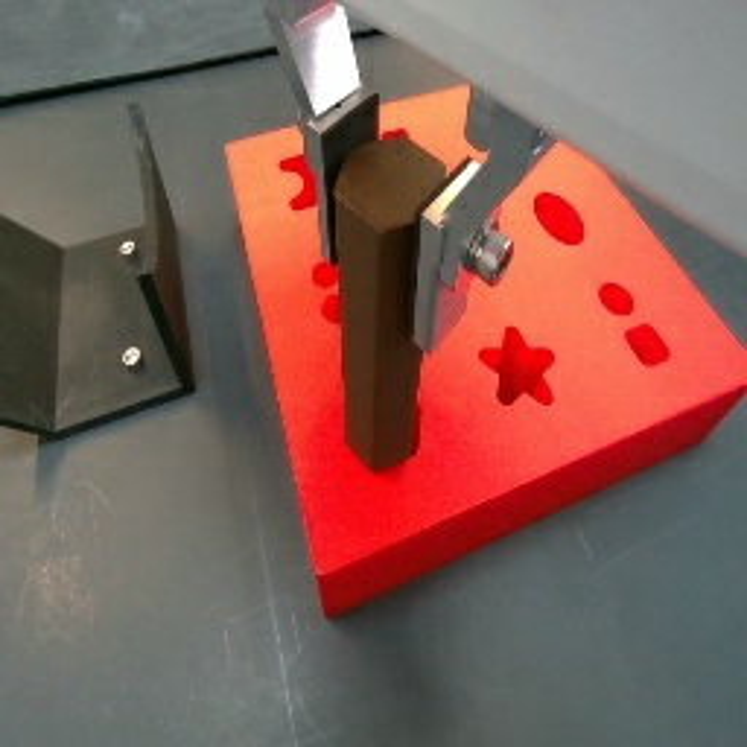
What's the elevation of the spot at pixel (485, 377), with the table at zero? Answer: 4.9 cm
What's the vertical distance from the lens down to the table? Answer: 22.5 cm
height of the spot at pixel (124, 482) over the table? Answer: 0.0 cm
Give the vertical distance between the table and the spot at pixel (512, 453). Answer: 4.9 cm
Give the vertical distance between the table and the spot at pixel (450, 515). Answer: 4.9 cm
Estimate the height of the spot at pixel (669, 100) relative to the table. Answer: 19.4 cm
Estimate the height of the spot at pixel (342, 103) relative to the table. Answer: 15.4 cm
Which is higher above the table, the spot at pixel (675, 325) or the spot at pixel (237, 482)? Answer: the spot at pixel (675, 325)
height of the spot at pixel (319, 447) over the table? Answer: 4.9 cm
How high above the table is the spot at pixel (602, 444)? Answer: 4.9 cm
